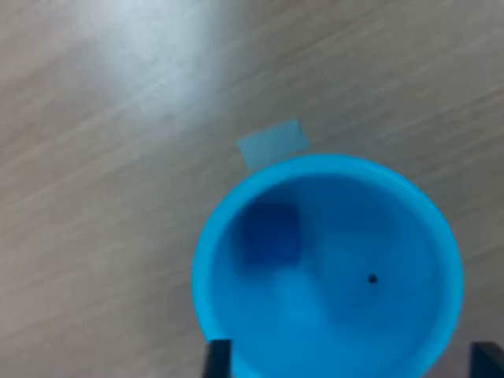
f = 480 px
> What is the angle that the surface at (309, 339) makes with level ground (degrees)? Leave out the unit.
87
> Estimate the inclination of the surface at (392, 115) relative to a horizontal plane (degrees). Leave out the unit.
0
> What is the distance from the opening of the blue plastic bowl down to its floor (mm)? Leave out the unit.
70
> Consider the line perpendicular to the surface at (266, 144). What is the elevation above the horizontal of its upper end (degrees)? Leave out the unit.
90
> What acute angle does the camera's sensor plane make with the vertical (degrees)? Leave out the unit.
80
